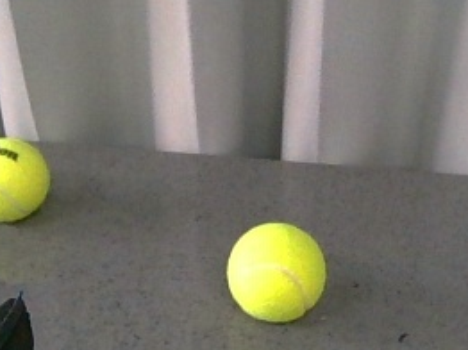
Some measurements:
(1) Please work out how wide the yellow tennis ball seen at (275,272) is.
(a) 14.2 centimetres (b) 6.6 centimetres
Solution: b
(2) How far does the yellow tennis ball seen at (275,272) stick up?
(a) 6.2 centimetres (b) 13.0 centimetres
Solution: a
